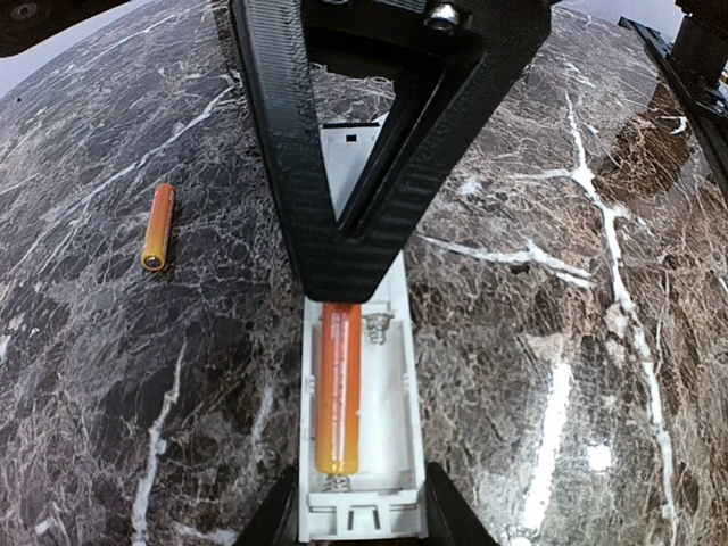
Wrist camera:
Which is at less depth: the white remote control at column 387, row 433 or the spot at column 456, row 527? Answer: the spot at column 456, row 527
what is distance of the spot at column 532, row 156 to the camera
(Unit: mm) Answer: Around 181 millimetres.
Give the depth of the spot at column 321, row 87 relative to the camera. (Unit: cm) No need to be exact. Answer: Maybe 22 centimetres.
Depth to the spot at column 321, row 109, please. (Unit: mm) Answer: Approximately 207 millimetres.
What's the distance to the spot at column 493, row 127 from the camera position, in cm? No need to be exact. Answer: It's 20 centimetres away.
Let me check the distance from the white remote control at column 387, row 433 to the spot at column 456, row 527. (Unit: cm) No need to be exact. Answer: Estimated: 3 centimetres.
